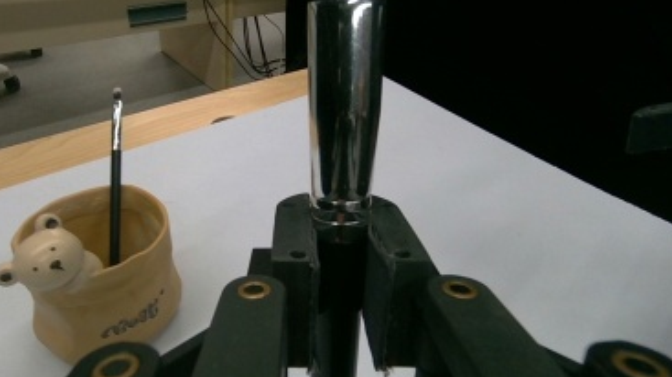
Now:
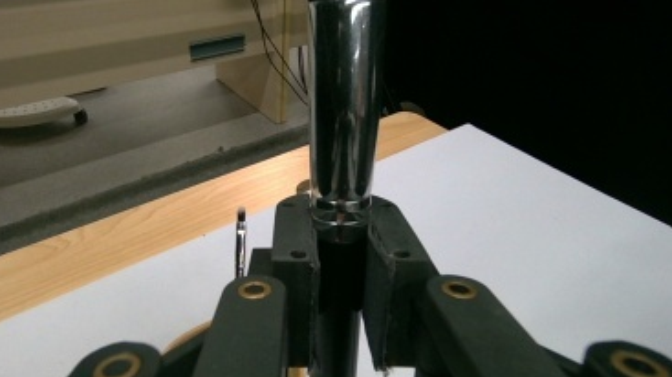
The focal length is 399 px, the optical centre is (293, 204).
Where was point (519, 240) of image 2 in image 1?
[405, 164]
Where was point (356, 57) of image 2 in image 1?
moved
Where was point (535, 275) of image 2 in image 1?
[413, 190]
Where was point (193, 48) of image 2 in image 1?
[131, 13]
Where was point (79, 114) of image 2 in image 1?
[10, 81]
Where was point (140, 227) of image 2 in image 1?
[51, 153]
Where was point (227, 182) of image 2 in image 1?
[144, 117]
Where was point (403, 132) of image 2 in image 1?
hidden
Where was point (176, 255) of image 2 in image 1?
[83, 171]
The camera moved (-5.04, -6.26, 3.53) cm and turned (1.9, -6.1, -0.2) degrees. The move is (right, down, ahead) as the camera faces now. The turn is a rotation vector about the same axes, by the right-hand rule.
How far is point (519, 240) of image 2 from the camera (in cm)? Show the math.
Same point in image 1: (405, 164)
Lens distortion: small
With the camera's turn undone = (405, 164) rotated by (-1.9, 6.1, 0.2) degrees = (452, 177)
Disparity in x = 452 - 519 = -67 px
Pixels from centre = 452 - 293 = 159 px
Depth = (focal length * move right - pixels from centre * move ahead) / disparity = (399 * (-5.04) - 159 * 3.53) / (-67) = (-2010.96 - 561.27) / (-67) = -2572.23 / (-67) = 38.4 cm
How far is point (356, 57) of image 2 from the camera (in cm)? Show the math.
Same point in image 1: it moved, so can't triangulate
Estimated depth: about 7.9 cm
